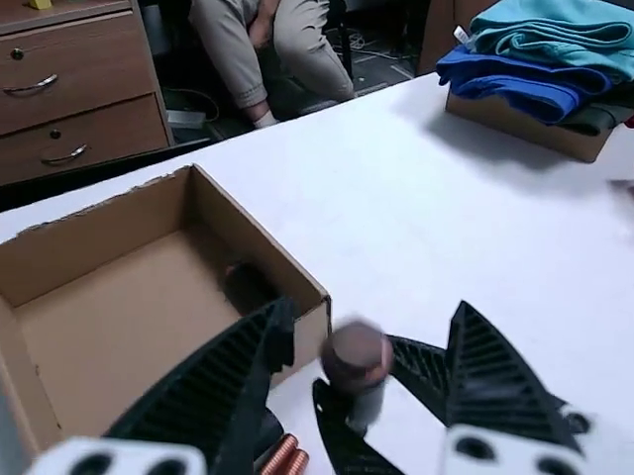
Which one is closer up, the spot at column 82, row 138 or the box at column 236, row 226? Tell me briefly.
The box at column 236, row 226, it seems.

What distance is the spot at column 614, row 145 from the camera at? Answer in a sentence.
I'd estimate 41.2cm.

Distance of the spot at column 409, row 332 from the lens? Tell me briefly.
Somewhere near 28.1cm.

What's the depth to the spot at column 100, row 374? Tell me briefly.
Somewhere near 25.5cm.

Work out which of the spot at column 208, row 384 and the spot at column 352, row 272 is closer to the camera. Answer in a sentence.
It's the spot at column 208, row 384.

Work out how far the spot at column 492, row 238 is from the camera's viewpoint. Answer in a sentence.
I'd estimate 33.3cm.

